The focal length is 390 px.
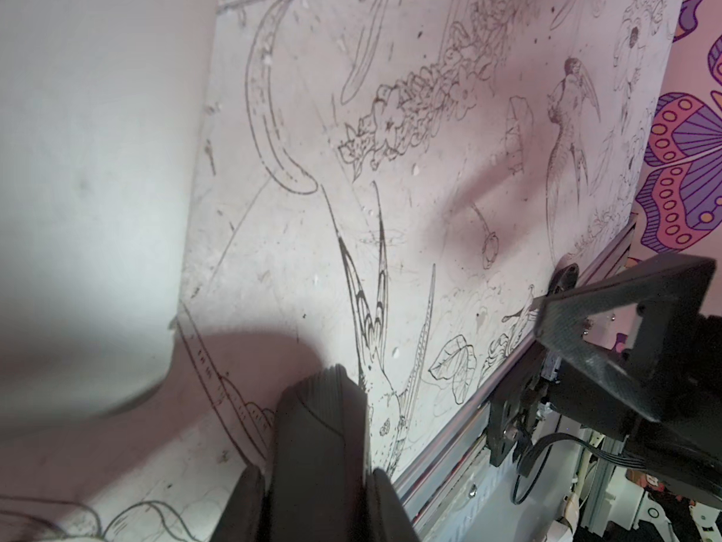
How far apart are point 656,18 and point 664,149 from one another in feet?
0.638

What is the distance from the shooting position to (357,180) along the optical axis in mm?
131

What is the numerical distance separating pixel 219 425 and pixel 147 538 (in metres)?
0.033

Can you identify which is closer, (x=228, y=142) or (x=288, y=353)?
(x=228, y=142)

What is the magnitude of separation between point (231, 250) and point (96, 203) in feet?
0.114

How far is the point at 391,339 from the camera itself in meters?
0.175

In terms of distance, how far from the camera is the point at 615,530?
3.785 ft

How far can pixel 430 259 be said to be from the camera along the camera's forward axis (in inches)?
7.19

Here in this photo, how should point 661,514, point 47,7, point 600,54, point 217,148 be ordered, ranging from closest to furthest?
point 47,7
point 217,148
point 600,54
point 661,514

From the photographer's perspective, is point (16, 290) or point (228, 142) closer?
point (16, 290)

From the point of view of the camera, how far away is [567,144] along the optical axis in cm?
29.1

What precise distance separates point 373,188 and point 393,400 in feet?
0.329

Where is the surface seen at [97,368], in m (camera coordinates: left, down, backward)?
(0.058, 0.020, -0.080)

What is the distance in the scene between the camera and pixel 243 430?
12.1cm

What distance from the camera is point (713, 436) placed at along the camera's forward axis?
0.185 meters

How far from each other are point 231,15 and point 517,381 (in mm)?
303

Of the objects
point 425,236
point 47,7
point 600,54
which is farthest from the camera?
point 600,54

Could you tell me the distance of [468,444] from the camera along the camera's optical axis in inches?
11.56

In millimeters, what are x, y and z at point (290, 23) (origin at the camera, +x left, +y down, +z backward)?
(18, -58, -97)

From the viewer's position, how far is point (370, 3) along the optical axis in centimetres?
11.6

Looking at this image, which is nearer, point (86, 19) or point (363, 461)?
point (86, 19)

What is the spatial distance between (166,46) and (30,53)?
2.3 cm

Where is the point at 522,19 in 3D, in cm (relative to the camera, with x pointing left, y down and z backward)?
(-7.4, -11.0, -19.3)
